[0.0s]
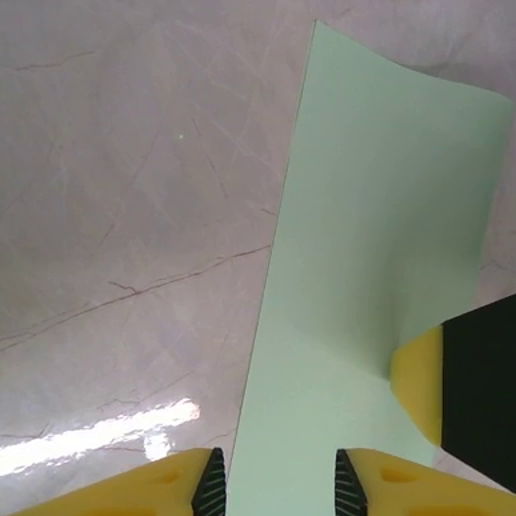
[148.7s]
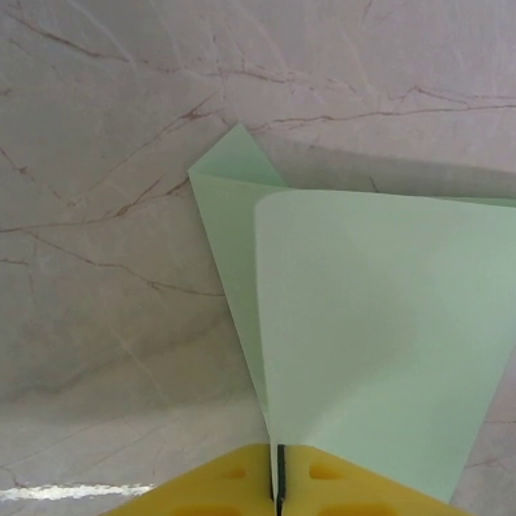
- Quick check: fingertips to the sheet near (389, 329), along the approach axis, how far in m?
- ~0.028 m
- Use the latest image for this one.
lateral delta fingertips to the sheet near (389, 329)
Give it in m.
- 0.024 m right
